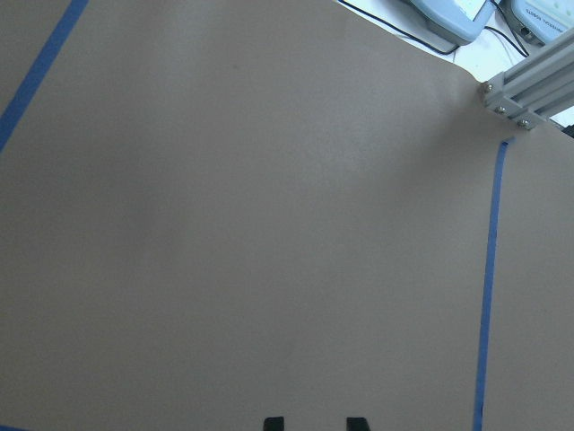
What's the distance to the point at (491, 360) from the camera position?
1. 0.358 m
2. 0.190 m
1
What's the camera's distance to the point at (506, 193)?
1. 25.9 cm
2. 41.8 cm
2
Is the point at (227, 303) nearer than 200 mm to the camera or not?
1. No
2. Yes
1
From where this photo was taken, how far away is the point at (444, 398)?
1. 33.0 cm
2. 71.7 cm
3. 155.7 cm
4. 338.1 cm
1
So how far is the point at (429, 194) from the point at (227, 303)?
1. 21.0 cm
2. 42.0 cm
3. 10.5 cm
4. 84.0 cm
1
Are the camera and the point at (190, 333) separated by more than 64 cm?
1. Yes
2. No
2
